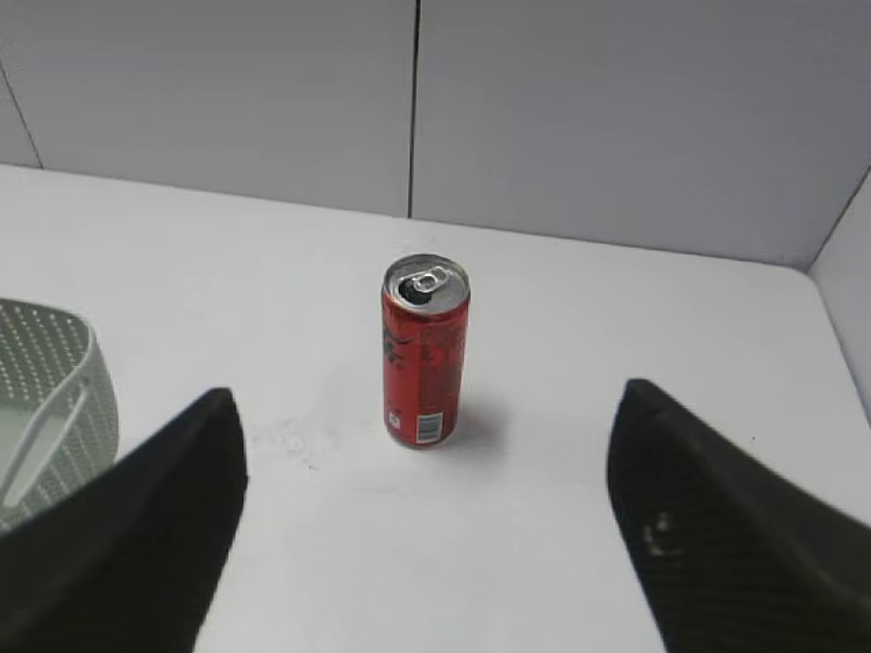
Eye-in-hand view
> Imagine arms parked at each side of the frame. Which arm, right or left, would need to stretch less to reach the basket at (79,429)? Format: JSON
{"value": "left"}
> Which side of the image has the basket at (79,429) in it, left or right? Format: JSON
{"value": "left"}
